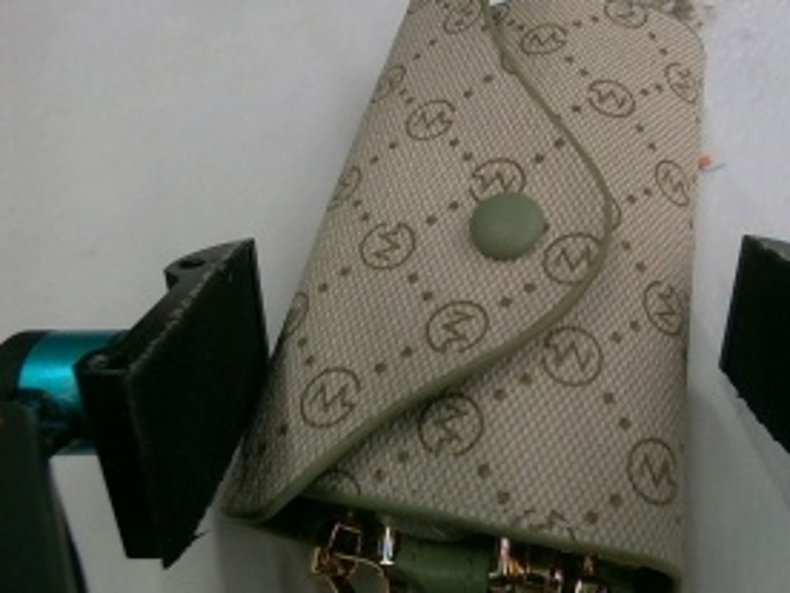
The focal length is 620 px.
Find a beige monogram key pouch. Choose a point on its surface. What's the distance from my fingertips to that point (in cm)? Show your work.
Where the fingertips would meet: at (494, 345), depth ≈ 11.2 cm
Beige monogram key pouch: at (473, 408), depth ≈ 8.0 cm
Forward = object depth - fingertip depth = 8.0 - 11.2 = -3.2 cm
Right of the fingertips ≈ -0.5 cm
Down from the fingertips ≈ 0.6 cm
Total distance = sqrt(forward^2 + right^2 + down^2) = sqrt((-3.2)^2 + (-0.5)^2 + 0.6^2) = 3.3 cm
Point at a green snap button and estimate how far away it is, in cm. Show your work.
Location: (508, 227)
Edges: (480, 251), (530, 200)
Span in pixels = sqrt((530 - 480)^2 + (251 - 200)^2) = 71 px
True span ≈ 1.0 cm
Distance = focal length * true span / span in pixels = 620 * 1.0 / 71 = 8.7 cm
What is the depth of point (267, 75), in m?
0.152
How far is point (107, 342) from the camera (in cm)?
7.6
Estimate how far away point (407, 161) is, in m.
0.099
